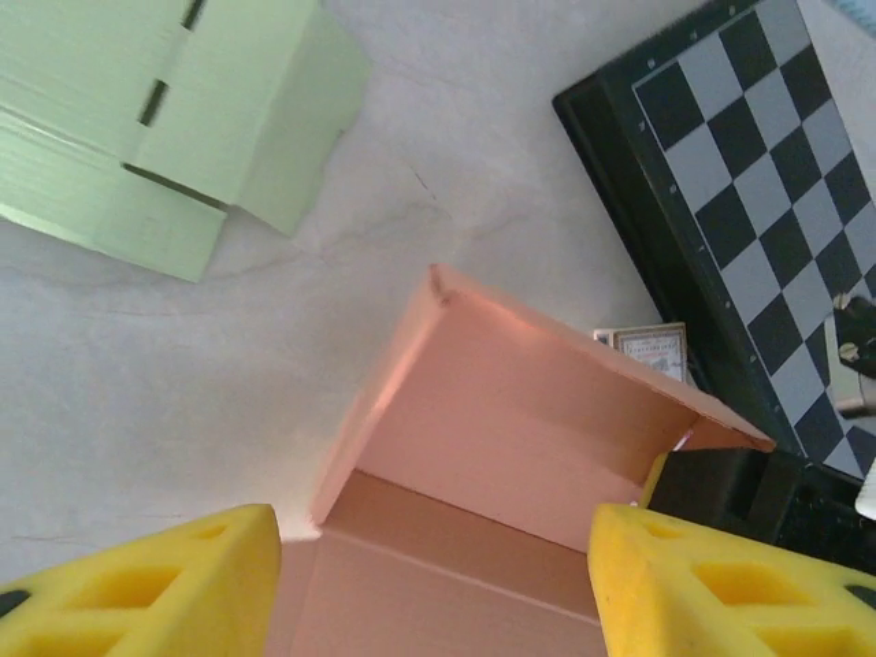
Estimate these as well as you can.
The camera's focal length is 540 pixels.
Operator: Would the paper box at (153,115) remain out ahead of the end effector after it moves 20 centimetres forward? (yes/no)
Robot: no
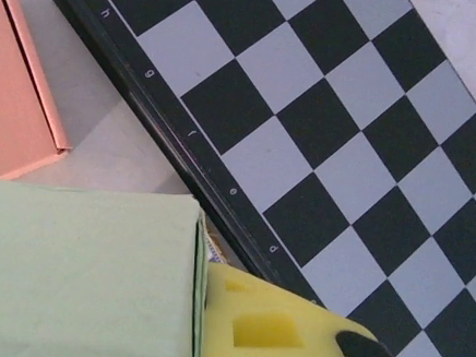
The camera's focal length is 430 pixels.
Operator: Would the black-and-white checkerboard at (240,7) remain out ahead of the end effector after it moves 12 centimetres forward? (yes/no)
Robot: yes
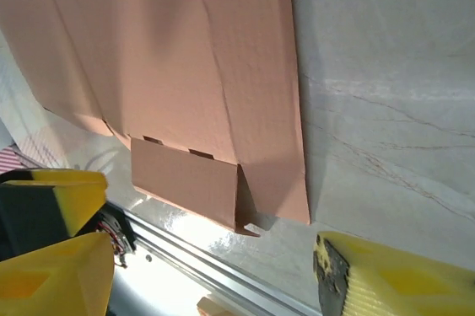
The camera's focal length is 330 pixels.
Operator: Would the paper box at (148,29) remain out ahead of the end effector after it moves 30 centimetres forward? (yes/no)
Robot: no
